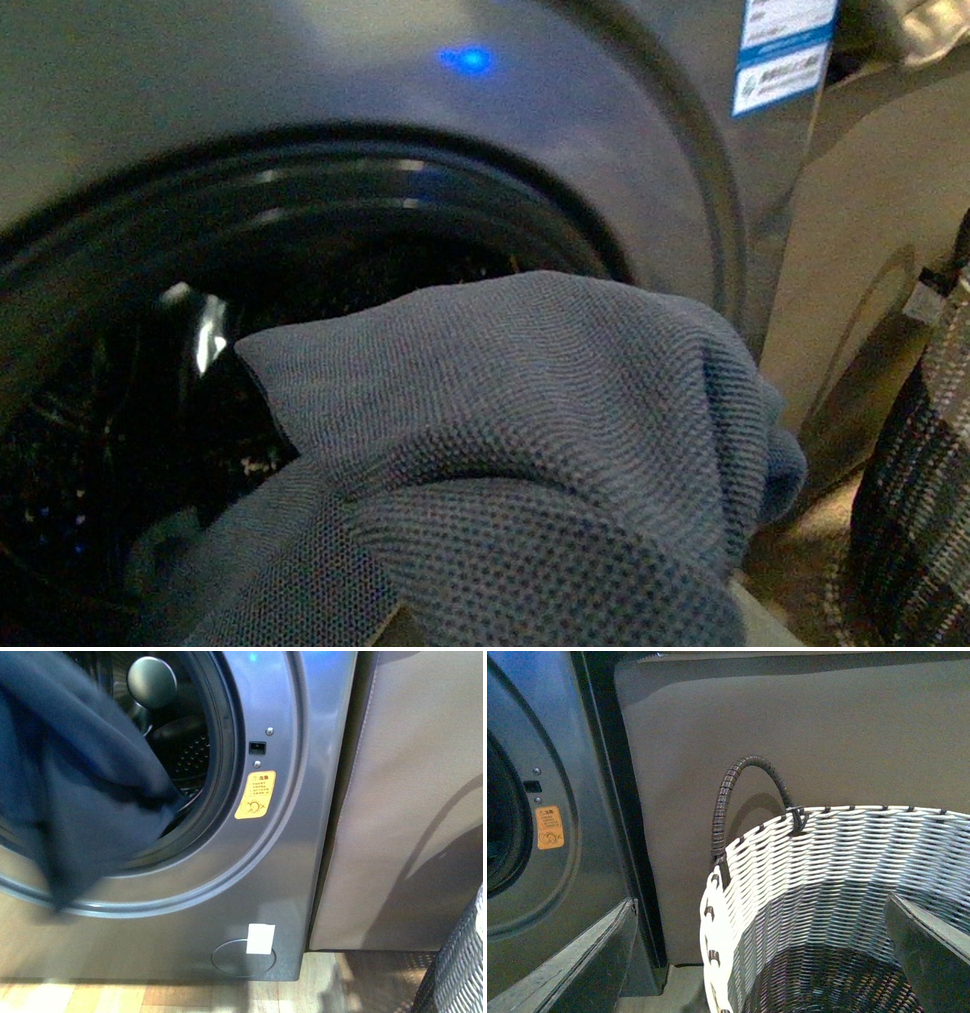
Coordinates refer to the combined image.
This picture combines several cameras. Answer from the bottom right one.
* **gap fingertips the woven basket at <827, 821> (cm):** 30.6
